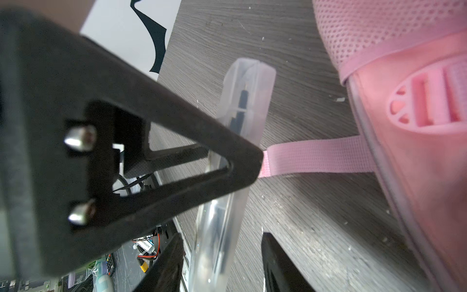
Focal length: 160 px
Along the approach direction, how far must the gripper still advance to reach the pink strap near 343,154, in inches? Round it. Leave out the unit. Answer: 2
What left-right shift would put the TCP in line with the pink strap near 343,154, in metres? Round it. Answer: right by 0.09
